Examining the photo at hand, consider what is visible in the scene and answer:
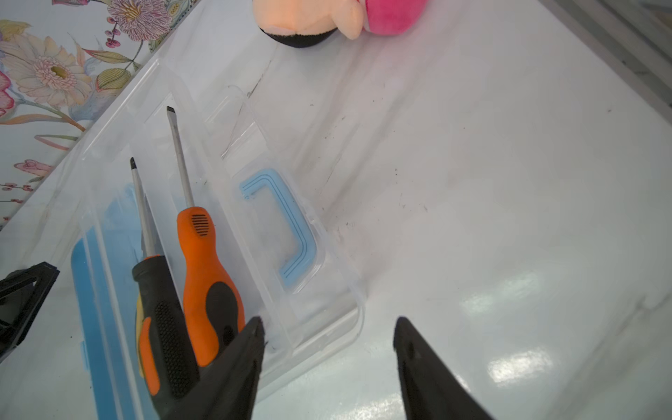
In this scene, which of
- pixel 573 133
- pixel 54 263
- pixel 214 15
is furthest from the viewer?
pixel 54 263

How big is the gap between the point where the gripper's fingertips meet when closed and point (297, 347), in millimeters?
185

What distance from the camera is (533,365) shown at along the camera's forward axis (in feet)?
0.57

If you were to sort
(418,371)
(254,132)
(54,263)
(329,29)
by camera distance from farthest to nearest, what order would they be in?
(54,263), (254,132), (329,29), (418,371)

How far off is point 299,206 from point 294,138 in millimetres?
78

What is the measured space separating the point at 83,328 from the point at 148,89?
35.7 cm

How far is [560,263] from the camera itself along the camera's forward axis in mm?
176

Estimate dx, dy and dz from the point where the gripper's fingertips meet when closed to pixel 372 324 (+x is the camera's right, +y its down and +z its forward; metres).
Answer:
(0.044, 0.061, 0.128)

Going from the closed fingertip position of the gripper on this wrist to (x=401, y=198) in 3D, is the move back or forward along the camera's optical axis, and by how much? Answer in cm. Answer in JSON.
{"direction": "forward", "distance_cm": 13.2}

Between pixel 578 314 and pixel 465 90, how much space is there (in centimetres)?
18.6

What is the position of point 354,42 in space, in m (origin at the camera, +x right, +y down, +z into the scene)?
(0.032, -0.167, 0.269)

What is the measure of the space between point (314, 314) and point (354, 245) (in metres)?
0.08

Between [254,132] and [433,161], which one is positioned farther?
[254,132]

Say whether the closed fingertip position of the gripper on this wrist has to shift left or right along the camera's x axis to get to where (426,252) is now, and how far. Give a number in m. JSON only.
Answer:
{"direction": "right", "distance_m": 0.091}

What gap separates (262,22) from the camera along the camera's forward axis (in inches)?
9.37

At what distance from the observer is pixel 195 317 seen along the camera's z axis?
130mm

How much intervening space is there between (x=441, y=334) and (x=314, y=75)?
285mm

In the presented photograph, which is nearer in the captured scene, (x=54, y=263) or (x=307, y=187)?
(x=307, y=187)

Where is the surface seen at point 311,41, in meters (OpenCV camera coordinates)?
(-0.017, -0.165, 0.265)

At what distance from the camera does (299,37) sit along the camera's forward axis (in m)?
0.25

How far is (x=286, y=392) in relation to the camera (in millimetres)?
247

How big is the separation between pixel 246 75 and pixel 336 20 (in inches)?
6.32

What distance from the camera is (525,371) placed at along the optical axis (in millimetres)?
176

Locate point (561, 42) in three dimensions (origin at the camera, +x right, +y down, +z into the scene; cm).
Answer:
(19.4, -12.1, 19.4)

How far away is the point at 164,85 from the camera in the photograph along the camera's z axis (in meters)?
0.40

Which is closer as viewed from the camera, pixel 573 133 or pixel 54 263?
pixel 573 133

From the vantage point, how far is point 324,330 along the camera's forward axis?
240mm
